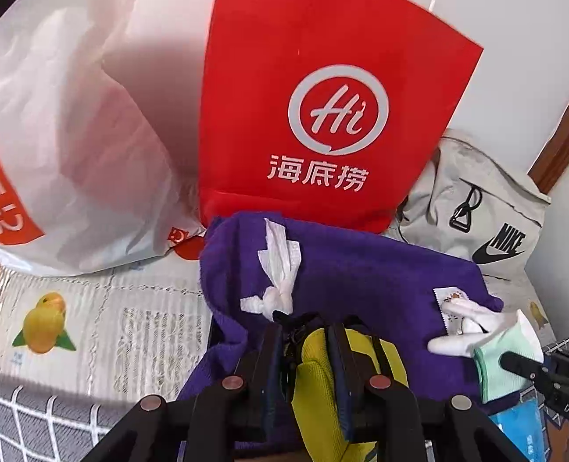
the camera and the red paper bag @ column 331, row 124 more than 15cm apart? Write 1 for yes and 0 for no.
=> 1
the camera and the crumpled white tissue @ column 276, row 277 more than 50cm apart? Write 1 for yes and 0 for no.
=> 0
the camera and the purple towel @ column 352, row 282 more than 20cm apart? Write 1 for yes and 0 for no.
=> 1
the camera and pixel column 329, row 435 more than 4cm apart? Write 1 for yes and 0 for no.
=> 1
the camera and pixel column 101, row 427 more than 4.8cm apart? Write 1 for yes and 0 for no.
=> 1
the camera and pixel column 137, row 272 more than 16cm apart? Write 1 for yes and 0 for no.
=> 1
